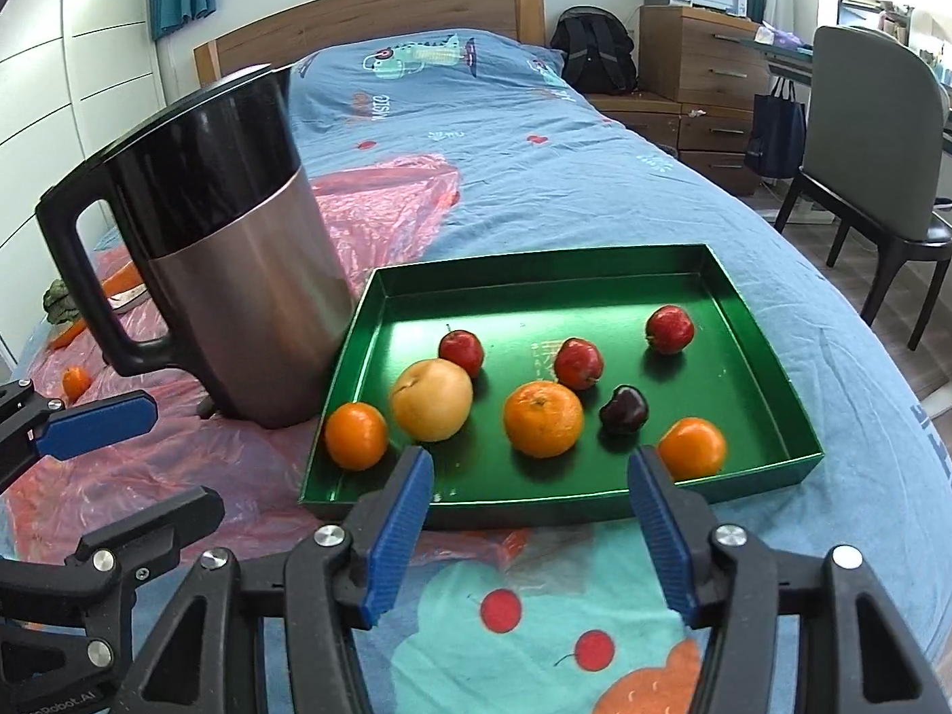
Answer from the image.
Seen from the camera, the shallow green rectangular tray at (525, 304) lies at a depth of 34.3 cm.
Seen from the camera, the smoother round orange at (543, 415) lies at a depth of 22.3 cm.
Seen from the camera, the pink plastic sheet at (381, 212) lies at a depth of 47.5 cm.
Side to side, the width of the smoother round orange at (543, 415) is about 4.5 cm.
